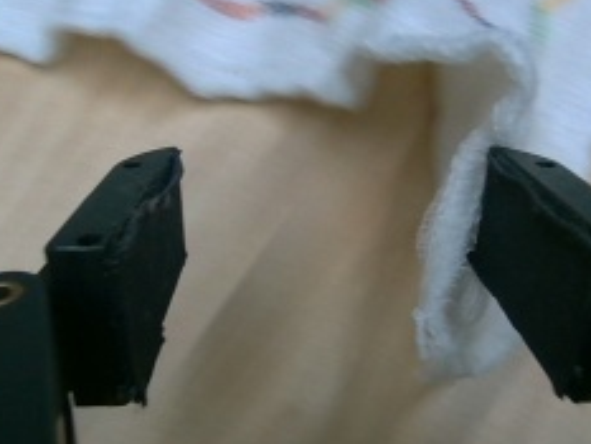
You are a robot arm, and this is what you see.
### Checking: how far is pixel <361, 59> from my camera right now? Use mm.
148 mm

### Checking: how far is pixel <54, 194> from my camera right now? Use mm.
130 mm

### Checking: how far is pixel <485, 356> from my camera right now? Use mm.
114 mm

